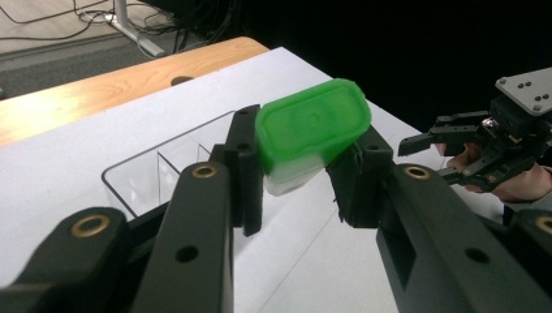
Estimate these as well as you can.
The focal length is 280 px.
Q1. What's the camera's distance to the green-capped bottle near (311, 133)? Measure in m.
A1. 0.079 m.

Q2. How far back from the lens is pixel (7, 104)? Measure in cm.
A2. 34.6 cm.

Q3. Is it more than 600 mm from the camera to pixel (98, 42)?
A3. Yep.

